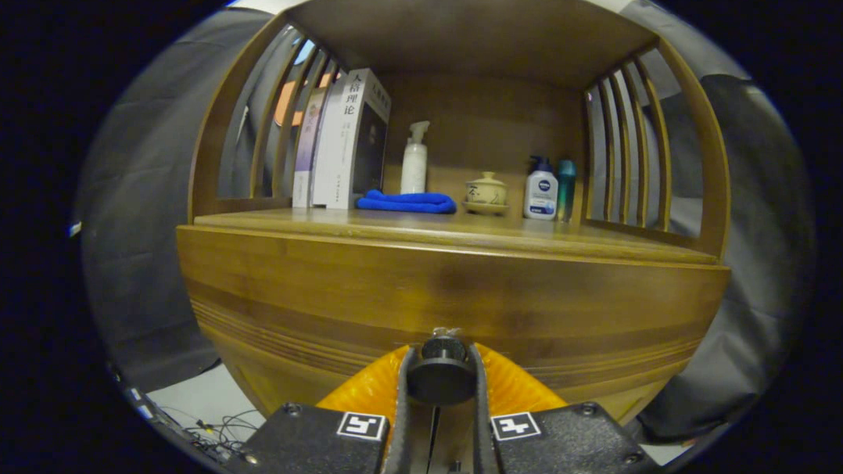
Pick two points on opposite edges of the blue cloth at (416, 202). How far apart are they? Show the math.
Real size ≈ 14.1 cm
Edges: (358, 199), (456, 204)
Apparent size = sqrt((456 - 358)^2 + (204 - 199)^2) = 98 px
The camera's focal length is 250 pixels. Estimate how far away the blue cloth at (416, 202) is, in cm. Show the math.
Distance = focal length * real size / apparent size = 250 * 14.1 / 98 = 36.0 cm
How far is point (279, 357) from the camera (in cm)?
15.7
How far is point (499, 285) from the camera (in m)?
0.14
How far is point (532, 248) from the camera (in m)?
0.15
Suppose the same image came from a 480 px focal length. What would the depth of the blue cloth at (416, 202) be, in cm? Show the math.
Distance = focal length * real size / apparent size = 480 * 14.1 / 98 = 69.1 cm
